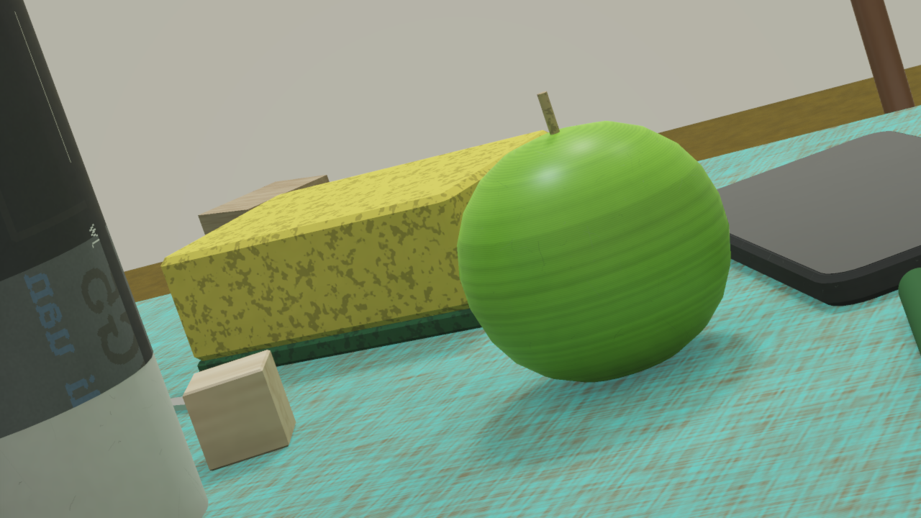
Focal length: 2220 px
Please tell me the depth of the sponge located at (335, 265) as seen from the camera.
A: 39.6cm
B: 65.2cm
B: 65.2cm
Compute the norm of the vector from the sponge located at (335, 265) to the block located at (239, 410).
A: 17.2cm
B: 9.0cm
B: 9.0cm
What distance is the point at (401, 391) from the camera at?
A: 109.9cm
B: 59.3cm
B: 59.3cm
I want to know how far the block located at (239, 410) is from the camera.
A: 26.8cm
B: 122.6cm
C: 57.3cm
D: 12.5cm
C: 57.3cm
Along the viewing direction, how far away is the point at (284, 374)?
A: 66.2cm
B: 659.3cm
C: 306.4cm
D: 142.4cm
A: 66.2cm
